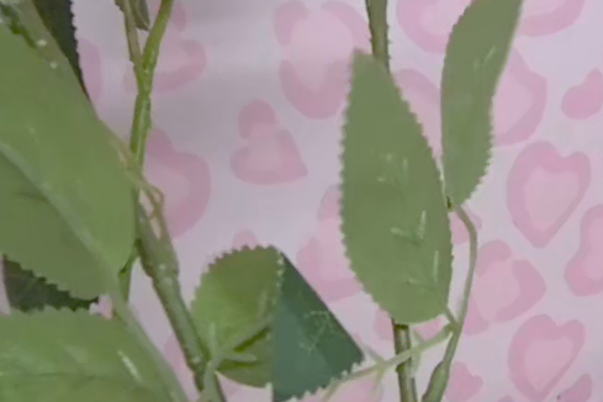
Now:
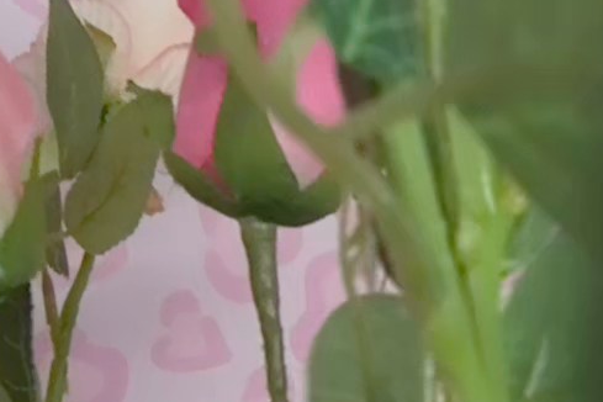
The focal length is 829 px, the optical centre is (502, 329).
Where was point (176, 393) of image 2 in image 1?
[256, 205]
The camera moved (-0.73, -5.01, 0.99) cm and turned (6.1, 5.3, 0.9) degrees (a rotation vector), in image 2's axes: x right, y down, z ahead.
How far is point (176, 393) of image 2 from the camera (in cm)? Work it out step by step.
Same point in image 1: (256, 205)
Lens distortion: small, but non-square pixels can throw off triangulation
Depth ≈ 48.2 cm
